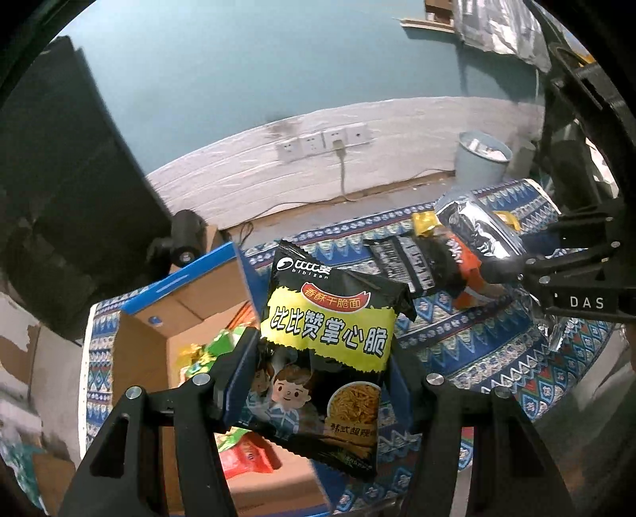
camera-to-point at (123,364) distance:
23 cm
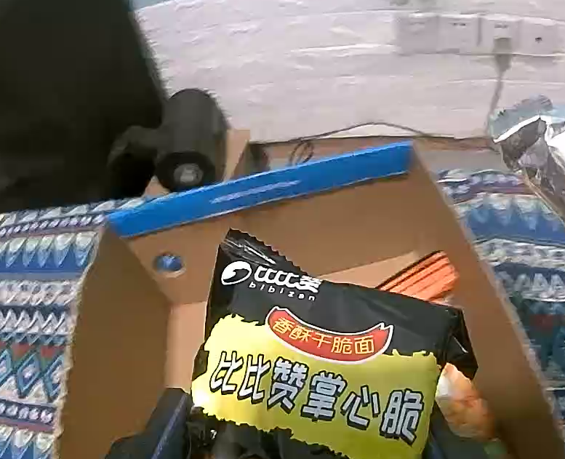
camera-to-point at (302,54) distance:
85 cm
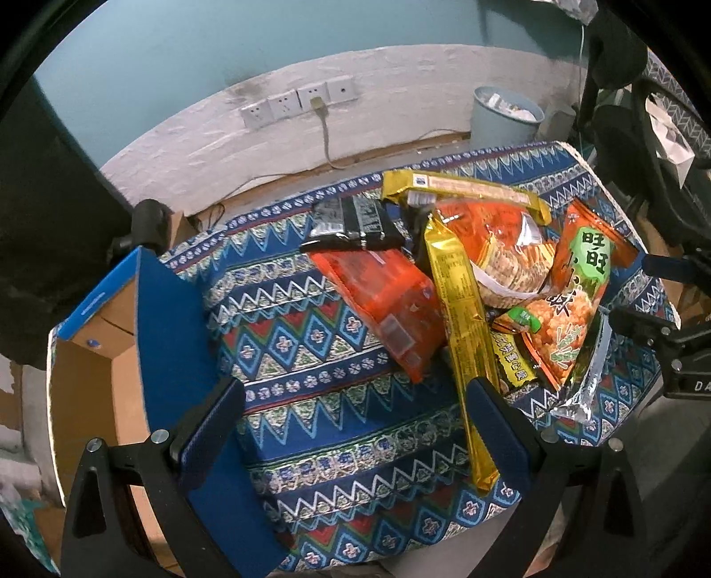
camera-to-point at (203,249) distance:
32 cm
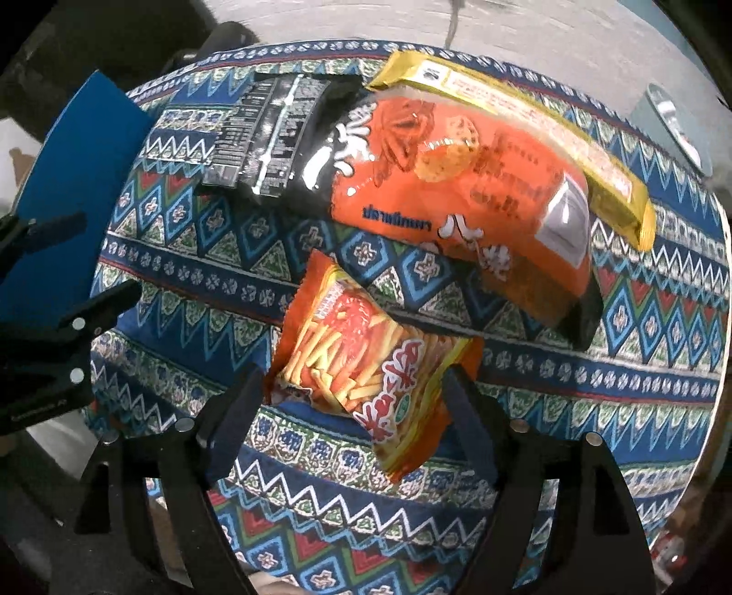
camera-to-point at (157,208) distance:
17 cm
